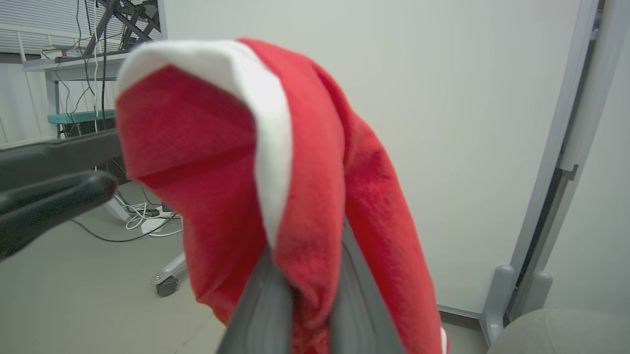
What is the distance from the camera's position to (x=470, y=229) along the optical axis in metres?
0.571

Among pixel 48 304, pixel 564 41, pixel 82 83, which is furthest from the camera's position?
pixel 82 83

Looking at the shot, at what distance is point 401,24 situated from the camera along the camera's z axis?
0.493 m

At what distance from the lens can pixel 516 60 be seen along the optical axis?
44.6cm

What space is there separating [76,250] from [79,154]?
1312mm

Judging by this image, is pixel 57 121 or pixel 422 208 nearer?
pixel 422 208

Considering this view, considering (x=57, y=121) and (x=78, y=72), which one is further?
(x=57, y=121)

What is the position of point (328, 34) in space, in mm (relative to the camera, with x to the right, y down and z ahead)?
(37, -324, 548)

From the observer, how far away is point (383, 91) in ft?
1.788

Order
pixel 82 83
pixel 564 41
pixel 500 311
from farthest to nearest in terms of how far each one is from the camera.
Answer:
1. pixel 82 83
2. pixel 500 311
3. pixel 564 41

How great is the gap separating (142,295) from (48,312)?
0.264m

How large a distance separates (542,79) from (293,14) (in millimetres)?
539

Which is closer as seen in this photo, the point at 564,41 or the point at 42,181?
the point at 42,181

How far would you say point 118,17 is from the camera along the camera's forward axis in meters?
1.059

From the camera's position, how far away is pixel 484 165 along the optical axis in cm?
52.1

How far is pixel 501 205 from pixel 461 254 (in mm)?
154

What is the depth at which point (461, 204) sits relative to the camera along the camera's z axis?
1.840 feet

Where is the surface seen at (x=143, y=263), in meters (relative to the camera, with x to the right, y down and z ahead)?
(-0.656, 0.341, 0.920)

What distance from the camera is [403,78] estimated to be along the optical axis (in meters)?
0.523

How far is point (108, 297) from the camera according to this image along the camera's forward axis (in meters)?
0.757

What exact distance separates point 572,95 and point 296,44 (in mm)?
580

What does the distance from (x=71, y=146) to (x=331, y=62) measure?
556 mm

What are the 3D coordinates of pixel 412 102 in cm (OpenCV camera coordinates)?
(22.2, -16.3, 53.2)
